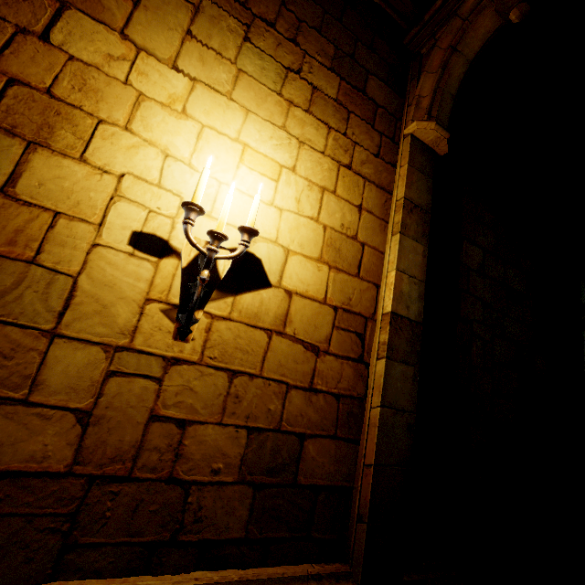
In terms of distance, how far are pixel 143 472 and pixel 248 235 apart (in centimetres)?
138

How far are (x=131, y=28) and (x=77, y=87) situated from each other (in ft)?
1.90

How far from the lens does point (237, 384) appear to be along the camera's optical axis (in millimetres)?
1774

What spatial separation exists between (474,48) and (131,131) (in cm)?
319

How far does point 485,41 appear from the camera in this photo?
2.76 metres

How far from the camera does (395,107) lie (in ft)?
9.68

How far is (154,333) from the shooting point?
5.30 ft

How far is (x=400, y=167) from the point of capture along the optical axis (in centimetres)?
275

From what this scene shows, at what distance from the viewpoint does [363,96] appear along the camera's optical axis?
109 inches

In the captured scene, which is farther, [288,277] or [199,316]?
[288,277]

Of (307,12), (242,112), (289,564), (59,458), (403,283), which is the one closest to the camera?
(59,458)

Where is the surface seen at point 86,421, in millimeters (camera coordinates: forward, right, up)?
(1423, -1003, -629)

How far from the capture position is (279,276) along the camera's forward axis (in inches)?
79.6

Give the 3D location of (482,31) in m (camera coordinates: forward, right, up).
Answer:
(2.70, 1.75, 2.41)

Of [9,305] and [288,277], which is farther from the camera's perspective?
[288,277]

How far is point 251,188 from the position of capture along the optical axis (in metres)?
2.04

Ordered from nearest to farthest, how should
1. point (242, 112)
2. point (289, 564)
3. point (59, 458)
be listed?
point (59, 458) → point (289, 564) → point (242, 112)

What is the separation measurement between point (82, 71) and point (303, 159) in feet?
4.75

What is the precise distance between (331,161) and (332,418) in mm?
1999

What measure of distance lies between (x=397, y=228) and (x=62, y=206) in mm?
2339

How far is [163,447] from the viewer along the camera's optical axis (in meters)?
1.55

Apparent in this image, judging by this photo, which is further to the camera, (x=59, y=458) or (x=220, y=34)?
(x=220, y=34)

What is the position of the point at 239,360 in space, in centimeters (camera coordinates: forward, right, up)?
(180, -32, -42)
